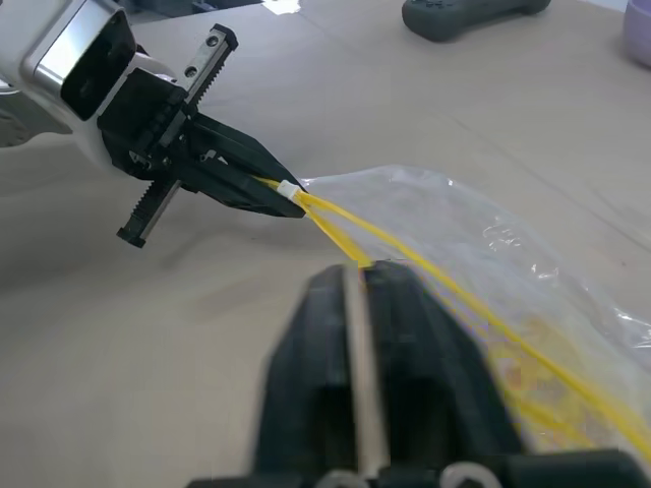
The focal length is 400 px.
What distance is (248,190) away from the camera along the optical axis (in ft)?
0.72

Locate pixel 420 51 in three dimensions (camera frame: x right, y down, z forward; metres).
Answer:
(0.114, -0.223, 0.466)

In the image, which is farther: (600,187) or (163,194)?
(600,187)

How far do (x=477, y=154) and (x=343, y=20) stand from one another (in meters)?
0.34

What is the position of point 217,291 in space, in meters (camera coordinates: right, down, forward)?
(-0.061, 0.028, 0.232)

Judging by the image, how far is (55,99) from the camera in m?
0.17

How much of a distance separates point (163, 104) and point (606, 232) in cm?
28.0

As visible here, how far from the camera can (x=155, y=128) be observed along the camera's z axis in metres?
0.21

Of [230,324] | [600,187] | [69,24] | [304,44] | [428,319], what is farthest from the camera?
[304,44]

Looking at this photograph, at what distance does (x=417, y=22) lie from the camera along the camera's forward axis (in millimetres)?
488

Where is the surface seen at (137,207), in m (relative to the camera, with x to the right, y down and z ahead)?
(-0.102, -0.019, 0.221)

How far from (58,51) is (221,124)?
81mm

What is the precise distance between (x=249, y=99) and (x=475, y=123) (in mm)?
211

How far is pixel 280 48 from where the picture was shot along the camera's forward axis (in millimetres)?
486

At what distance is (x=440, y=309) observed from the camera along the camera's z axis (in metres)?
0.08

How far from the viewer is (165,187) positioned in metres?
0.22

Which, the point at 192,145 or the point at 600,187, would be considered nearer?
the point at 192,145

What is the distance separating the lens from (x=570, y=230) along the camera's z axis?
0.844 feet

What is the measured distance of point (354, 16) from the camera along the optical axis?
556 millimetres

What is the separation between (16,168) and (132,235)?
0.565 feet

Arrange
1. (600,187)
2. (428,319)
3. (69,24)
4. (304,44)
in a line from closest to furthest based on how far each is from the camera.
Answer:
1. (428,319)
2. (69,24)
3. (600,187)
4. (304,44)

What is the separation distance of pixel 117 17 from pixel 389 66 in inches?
12.73

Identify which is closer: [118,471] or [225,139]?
[118,471]
